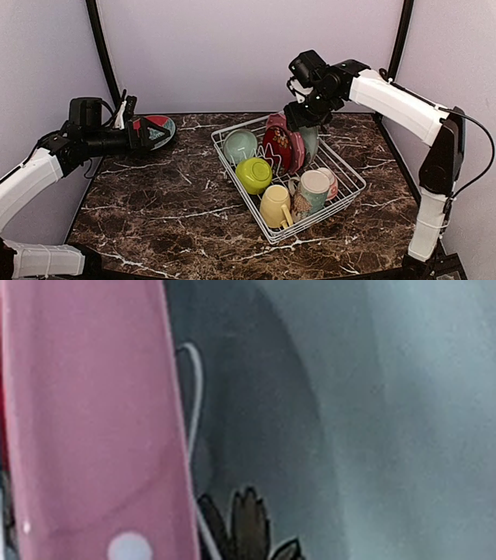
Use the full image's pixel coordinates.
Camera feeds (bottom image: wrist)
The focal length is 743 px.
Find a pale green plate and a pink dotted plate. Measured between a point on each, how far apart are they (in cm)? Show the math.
Pale green plate: pixel (384, 380), depth ≈ 16.4 cm
Pink dotted plate: pixel (92, 491), depth ≈ 10.1 cm
Gap across the image ≈ 6.2 cm
Depth gap = 16.4 − 10.1 = 6.3 cm
Distance = √(gap across the image² + depth gap²) = √(6.2² + 6.3²) = 8.8 cm
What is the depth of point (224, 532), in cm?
25.5
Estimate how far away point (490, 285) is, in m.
0.12
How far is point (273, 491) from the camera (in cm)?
22.7
